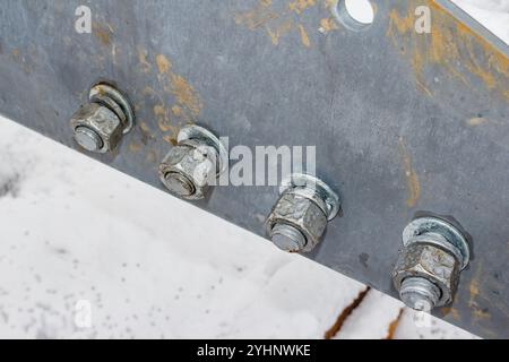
Operator: Estimate, in the real 3D scene, the distance from the bolt at pixel [430, 263] to the hexagonal nut at pixel [429, 268]. Use cm. Format: JSON
Robot: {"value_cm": 0.3}
Operator: How wide is the bolt end at pixel [419, 293] where the fingers would close on it in cm? Format: JSON
Robot: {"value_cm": 2.0}
Operator: distance from camera to the hexagonal nut at pixel [429, 268] in cm? Format: JSON
Robot: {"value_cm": 54.5}
